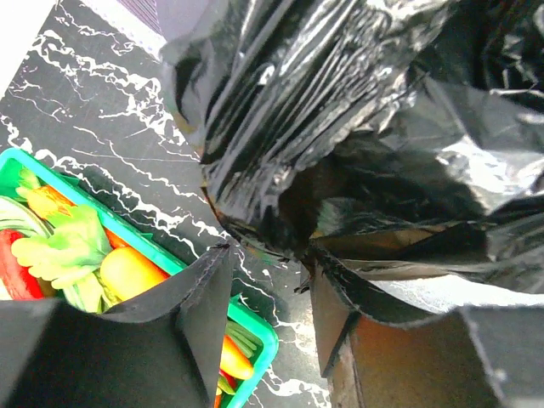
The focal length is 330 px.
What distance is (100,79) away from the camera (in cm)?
42.9

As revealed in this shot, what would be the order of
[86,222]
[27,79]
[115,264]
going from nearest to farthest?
1. [115,264]
2. [86,222]
3. [27,79]

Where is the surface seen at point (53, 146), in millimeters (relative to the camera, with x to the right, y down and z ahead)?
(-291, -80, 434)

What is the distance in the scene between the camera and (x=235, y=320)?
29.9 centimetres

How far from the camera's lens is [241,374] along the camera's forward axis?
0.940 ft

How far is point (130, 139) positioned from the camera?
16.21 inches

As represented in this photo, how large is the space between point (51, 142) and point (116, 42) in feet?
0.517

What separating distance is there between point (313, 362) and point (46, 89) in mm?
486

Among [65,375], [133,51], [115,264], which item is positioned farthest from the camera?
[133,51]

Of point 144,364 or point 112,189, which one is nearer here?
point 144,364

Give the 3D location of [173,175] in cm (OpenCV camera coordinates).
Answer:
(-11.9, -3.8, 39.5)

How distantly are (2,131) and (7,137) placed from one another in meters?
0.013

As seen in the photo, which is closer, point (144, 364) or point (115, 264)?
point (144, 364)

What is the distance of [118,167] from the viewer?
41.1cm

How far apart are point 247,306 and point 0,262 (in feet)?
0.893

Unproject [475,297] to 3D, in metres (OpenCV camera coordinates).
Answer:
(0.197, 0.088, 0.320)

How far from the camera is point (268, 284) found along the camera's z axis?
361mm

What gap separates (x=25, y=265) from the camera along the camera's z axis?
12.84 inches

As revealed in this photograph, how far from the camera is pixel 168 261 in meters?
0.320

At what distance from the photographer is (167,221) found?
0.391 m

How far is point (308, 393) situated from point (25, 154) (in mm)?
405

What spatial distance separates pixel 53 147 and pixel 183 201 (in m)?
0.203
